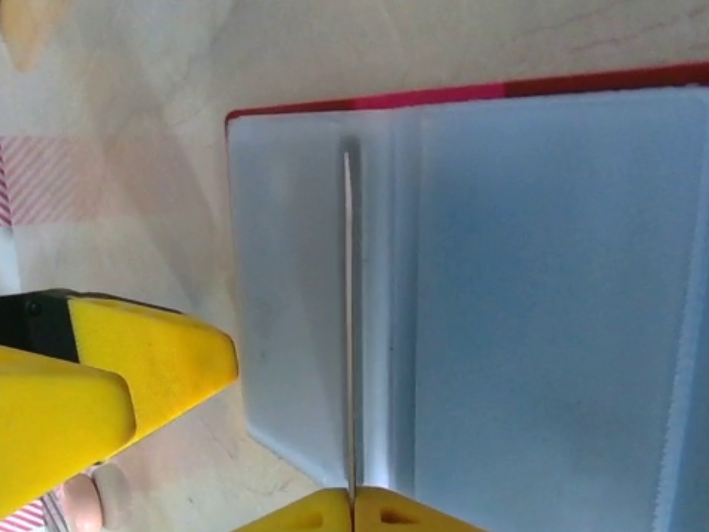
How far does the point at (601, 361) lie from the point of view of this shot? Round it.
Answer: About 4 inches.
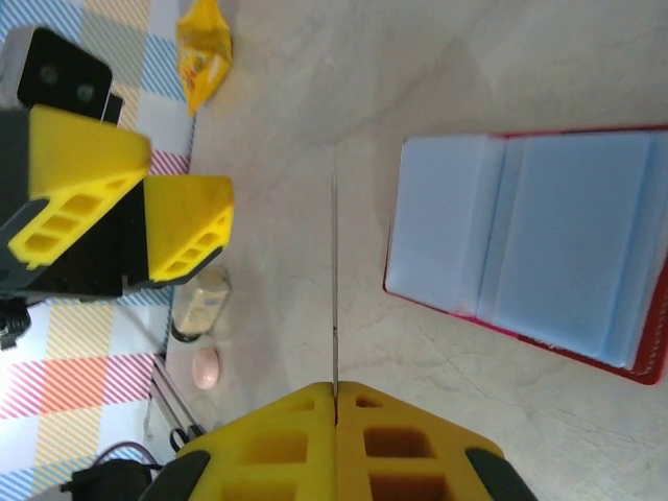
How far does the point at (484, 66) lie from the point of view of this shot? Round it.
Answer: About 9 inches.
